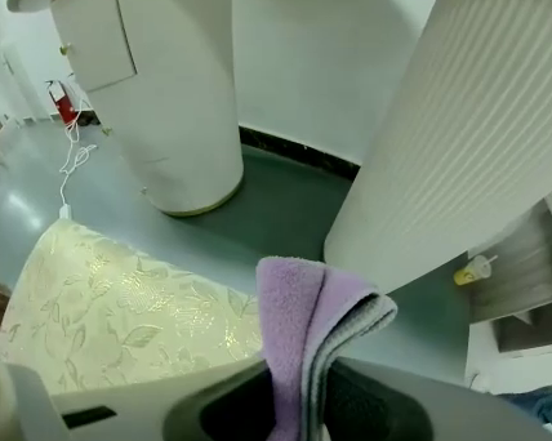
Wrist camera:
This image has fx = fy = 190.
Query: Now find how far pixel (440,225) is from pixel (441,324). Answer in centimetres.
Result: 55.1 centimeters.
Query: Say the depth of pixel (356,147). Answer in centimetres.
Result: 71.7 centimeters.
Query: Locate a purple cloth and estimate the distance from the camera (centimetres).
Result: (303,338), 7.4 centimeters
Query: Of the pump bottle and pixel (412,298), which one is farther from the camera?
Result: Pump bottle not visible.
